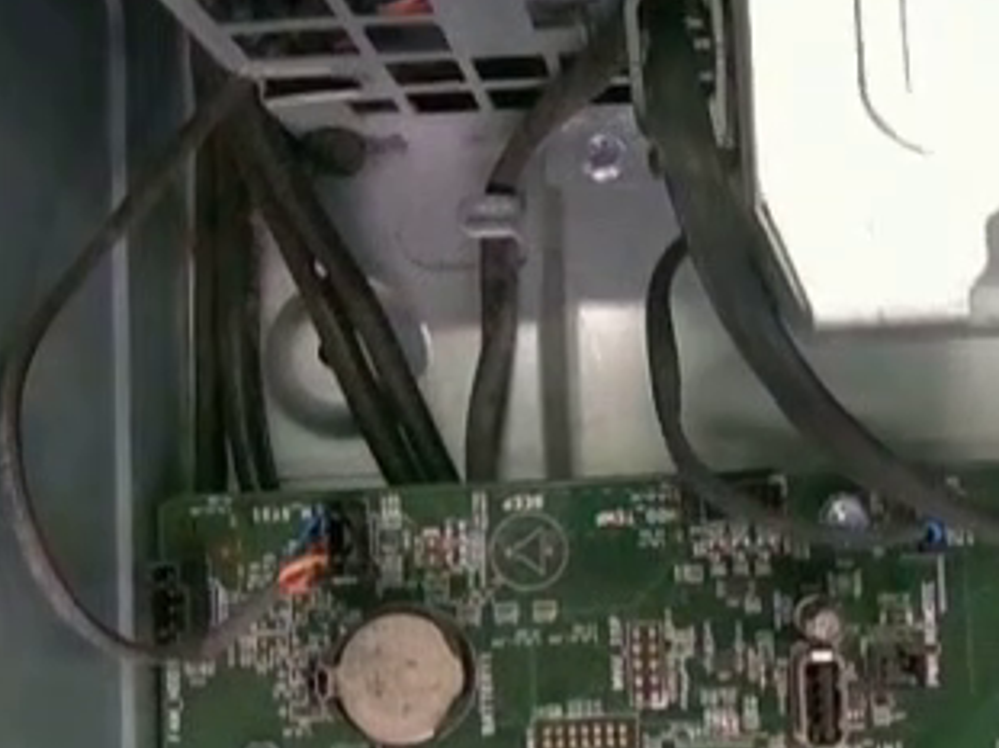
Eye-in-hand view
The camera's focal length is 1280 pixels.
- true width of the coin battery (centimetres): 2.1
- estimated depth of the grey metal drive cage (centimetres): 12.5
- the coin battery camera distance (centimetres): 19.7
